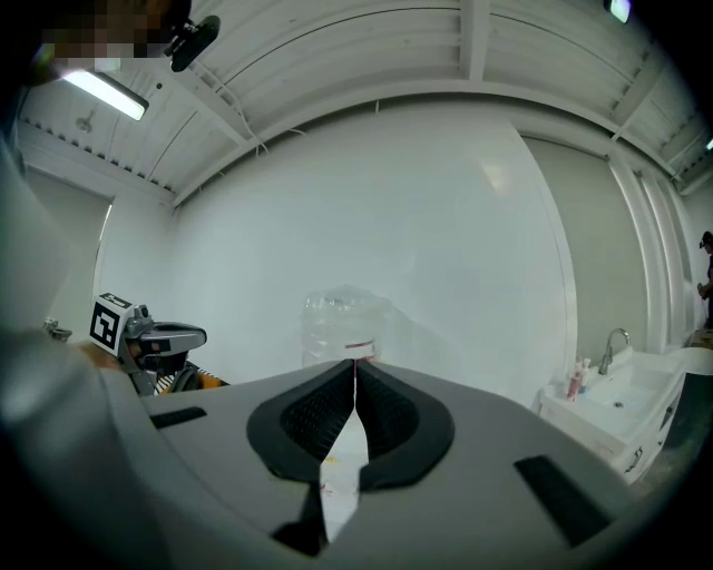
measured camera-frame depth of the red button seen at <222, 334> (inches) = No red button in view
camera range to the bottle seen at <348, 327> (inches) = 18.2
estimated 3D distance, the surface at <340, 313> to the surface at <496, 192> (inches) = 37.0
